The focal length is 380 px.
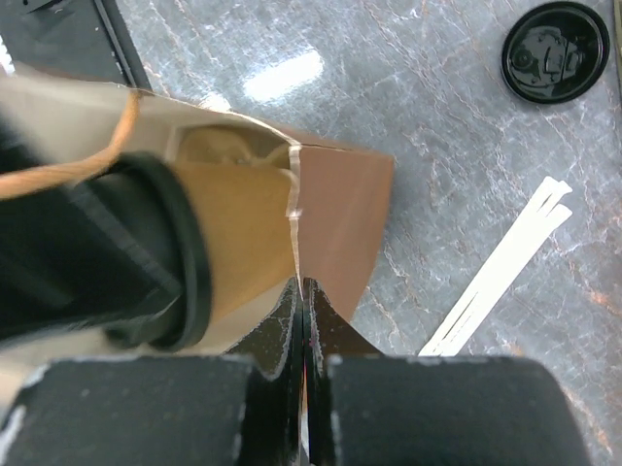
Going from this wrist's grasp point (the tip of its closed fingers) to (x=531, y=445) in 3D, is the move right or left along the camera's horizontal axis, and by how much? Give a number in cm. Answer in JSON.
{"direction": "right", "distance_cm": 1.9}

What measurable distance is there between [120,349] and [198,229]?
0.205 ft

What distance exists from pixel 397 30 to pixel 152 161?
0.326 meters

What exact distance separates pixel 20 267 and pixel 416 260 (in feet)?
1.216

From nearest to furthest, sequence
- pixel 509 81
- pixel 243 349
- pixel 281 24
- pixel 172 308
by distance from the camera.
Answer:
pixel 243 349, pixel 172 308, pixel 509 81, pixel 281 24

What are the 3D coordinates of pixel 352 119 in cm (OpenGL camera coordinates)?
(4.5, 11.9, -39.6)

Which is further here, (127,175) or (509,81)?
(509,81)

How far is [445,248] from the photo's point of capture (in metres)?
0.407

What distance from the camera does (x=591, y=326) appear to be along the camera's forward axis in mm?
403

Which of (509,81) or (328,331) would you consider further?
(509,81)

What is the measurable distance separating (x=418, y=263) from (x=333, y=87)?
0.679ft

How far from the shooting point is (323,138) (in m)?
0.397

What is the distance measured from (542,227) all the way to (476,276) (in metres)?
0.082

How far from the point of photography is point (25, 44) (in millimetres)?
420

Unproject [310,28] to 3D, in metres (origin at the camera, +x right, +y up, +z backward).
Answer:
(0.001, 0.209, -0.385)

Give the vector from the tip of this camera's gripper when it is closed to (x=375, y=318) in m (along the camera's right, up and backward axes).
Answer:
(0.077, -0.076, -0.281)

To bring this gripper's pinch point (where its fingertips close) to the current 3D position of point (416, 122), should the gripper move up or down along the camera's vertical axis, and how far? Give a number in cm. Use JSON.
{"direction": "up", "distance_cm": 13.5}

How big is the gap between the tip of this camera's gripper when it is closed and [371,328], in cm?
30.6

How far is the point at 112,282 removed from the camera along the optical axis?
0.116m

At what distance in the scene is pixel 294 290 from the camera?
12.7cm

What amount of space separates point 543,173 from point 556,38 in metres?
0.126

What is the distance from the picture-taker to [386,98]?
38.8 centimetres

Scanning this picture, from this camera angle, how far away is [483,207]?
39.5 centimetres

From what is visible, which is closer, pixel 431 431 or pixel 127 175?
pixel 431 431

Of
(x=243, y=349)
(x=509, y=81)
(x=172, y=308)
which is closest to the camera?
(x=243, y=349)

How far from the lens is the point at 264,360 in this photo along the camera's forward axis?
0.243 ft

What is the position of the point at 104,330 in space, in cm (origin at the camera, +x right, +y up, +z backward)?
(-8.4, -4.0, -15.5)
